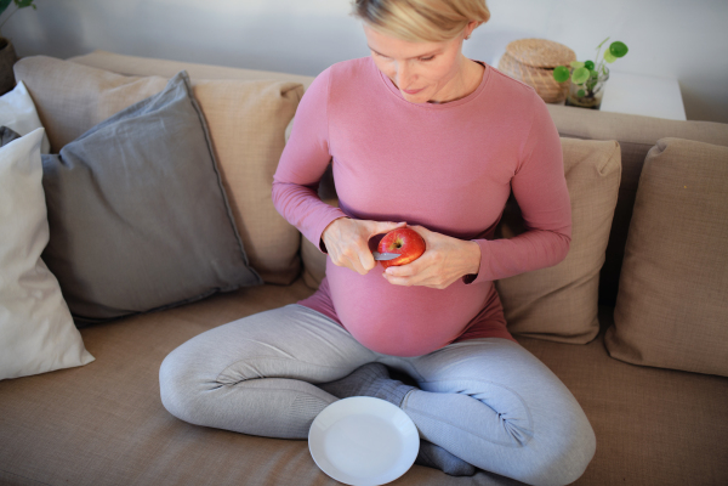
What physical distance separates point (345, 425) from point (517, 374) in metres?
0.39

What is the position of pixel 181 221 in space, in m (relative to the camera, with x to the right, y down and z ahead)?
(-0.47, -0.06, 1.29)

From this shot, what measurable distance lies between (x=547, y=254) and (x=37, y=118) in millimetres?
1407

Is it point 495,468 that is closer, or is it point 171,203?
point 495,468

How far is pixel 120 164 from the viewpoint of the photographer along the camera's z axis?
1232 millimetres

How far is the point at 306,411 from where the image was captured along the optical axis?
1.08 metres

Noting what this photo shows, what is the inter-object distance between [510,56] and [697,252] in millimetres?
743

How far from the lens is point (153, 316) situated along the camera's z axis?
1375 mm

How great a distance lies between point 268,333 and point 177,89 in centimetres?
71

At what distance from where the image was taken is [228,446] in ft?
3.49

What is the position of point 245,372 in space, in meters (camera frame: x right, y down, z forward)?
(-0.26, 0.29, 1.11)

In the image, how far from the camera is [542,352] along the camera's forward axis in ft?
4.40

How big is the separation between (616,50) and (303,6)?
1.01 metres

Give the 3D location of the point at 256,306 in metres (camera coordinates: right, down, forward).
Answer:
(-0.32, 0.19, 1.46)

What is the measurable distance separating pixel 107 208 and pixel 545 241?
1.05 metres

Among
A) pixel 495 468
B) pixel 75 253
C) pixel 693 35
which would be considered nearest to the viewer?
pixel 495 468

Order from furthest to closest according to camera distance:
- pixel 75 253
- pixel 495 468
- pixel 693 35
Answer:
pixel 693 35, pixel 75 253, pixel 495 468

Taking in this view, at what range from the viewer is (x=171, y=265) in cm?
130

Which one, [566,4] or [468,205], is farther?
[566,4]

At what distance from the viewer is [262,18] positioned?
177 cm

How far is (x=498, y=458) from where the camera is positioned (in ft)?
3.22

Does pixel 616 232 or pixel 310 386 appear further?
pixel 616 232

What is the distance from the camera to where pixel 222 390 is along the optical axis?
106cm
